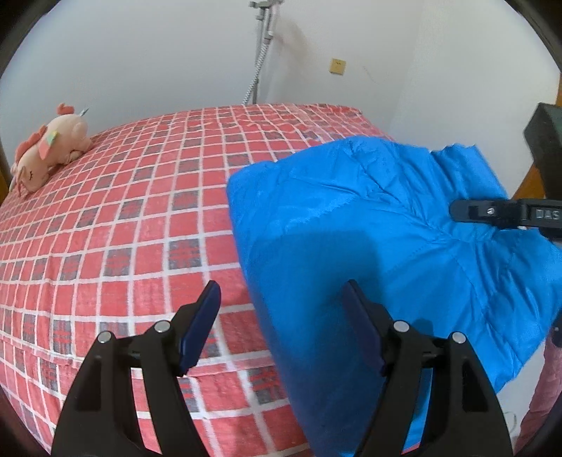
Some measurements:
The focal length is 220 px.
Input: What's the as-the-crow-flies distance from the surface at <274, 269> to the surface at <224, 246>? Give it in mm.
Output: 129 mm
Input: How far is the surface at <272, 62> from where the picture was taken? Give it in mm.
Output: 833 mm
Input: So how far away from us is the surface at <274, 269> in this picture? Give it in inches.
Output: 5.4 in
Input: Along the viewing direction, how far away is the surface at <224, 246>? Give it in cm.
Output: 25.0 cm
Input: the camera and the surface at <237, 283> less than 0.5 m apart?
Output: Yes
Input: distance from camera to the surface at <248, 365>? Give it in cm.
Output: 16.5 cm
